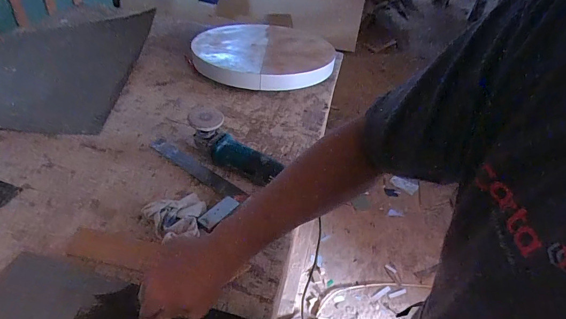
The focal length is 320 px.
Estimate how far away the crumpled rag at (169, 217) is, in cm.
63.4
